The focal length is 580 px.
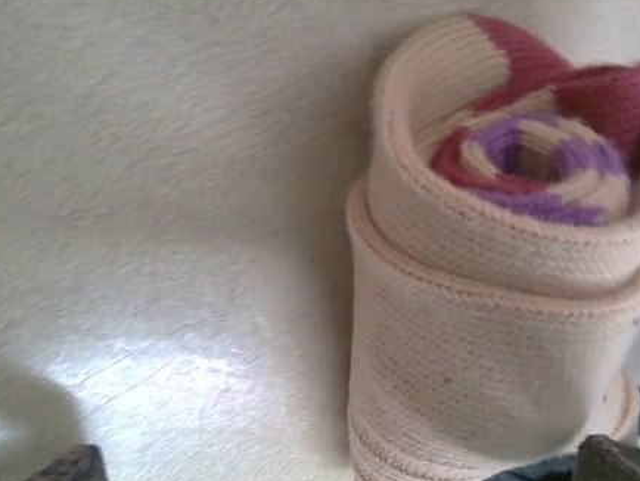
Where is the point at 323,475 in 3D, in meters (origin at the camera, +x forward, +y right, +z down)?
(0.137, 0.001, 0.057)

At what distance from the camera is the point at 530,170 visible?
0.338ft

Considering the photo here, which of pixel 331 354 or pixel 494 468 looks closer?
pixel 494 468

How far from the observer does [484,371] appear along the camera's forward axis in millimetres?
92

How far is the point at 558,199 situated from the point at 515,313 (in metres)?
0.020

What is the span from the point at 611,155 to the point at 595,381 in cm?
3.9

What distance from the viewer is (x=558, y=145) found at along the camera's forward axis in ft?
0.327

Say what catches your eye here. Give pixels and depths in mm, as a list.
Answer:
- beige sock (500,350): 89 mm

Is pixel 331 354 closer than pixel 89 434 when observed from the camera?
No

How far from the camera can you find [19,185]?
84 mm

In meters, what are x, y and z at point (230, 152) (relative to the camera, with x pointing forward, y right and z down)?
(0.101, -0.015, -0.015)

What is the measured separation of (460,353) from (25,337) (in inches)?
2.72

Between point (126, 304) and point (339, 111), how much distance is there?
53mm

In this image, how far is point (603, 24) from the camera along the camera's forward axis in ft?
0.486

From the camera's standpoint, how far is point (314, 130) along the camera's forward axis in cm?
10.9

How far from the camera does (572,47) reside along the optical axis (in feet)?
0.471

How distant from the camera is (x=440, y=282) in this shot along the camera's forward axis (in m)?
0.089
